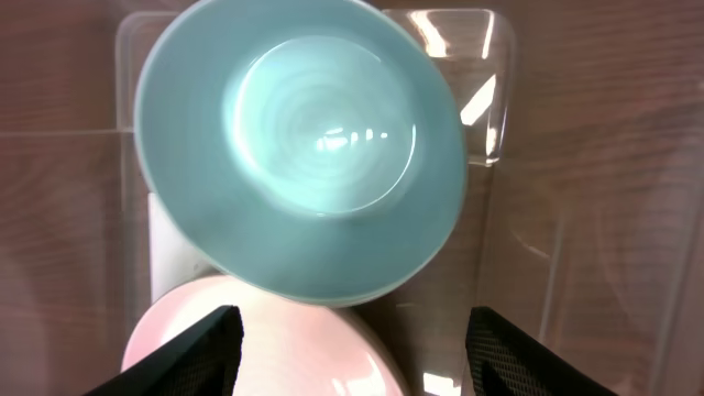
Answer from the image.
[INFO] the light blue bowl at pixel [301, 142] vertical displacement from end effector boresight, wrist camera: 2.0 cm up
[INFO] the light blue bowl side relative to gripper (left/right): left
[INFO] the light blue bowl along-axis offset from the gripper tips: 10.6 cm
